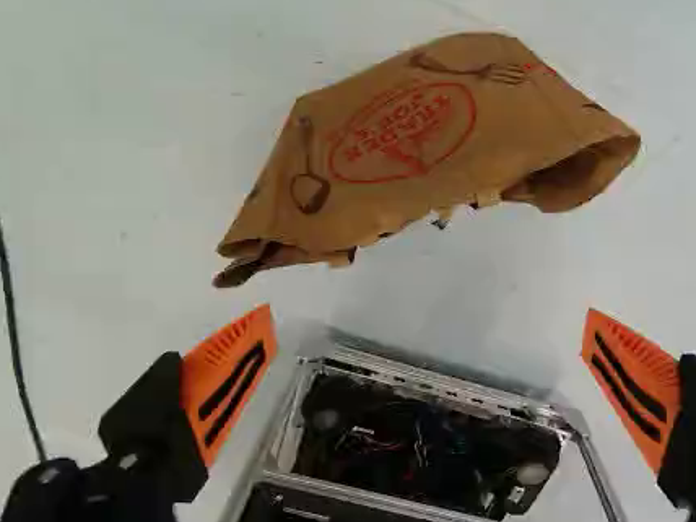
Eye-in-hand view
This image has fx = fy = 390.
<question>how far away is the spot at (126, 130) from the camera in this shot</question>
<answer>0.691m.</answer>
<question>Which of the two, the spot at (569, 194) or the crumpled brown paper bag @ (415, 137), is further from the camera?</question>
<answer>The crumpled brown paper bag @ (415, 137).</answer>
<question>How much distance separates the camera from the spot at (605, 278)?</question>
<answer>0.630m.</answer>
<question>I'd like the distance from the camera to the spot at (304, 121).</question>
<answer>0.524m.</answer>
<question>which one is more distant the spot at (150, 158) or the spot at (618, 194)</question>
<answer>The spot at (150, 158).</answer>
